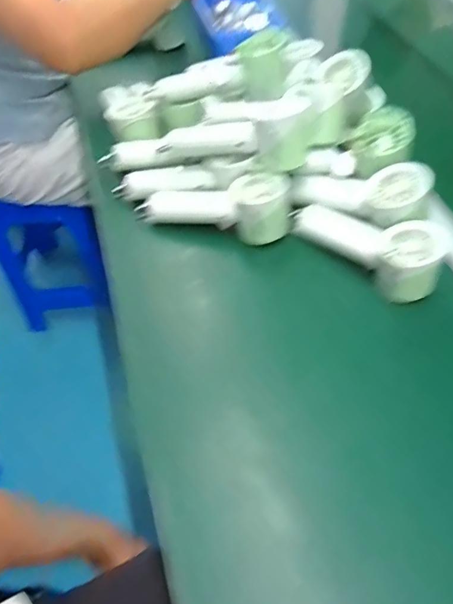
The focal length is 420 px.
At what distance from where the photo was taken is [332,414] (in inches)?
22.18

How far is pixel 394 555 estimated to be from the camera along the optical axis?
1.456 feet

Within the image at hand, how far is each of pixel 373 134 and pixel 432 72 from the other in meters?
1.56

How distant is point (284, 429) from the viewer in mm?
574

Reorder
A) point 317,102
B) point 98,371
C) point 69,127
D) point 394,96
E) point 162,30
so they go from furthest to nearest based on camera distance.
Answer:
point 394,96 → point 98,371 → point 69,127 → point 162,30 → point 317,102

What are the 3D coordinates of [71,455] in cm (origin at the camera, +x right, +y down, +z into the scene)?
(-40.5, 40.4, 109.1)

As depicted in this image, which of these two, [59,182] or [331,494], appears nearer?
[331,494]

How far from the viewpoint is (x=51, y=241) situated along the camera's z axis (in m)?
1.69

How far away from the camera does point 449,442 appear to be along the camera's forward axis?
0.49 metres

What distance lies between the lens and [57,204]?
1051mm

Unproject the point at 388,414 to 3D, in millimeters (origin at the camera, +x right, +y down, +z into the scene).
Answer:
(212, 149, 538)

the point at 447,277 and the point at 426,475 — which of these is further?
the point at 447,277

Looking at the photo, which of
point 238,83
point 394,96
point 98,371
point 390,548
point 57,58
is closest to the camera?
point 390,548

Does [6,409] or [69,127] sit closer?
[69,127]

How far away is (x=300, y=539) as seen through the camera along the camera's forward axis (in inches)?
19.55

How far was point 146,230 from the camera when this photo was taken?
568 mm

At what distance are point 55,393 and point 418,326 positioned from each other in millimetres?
966

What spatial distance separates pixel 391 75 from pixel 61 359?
168.8 cm

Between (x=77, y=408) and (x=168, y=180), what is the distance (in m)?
0.77

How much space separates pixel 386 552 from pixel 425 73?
1.90 m

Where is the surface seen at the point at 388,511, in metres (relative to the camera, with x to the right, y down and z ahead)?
(0.193, 0.250, 0.479)

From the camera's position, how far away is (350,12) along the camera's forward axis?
165.3 cm

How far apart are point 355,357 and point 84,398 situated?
804 millimetres
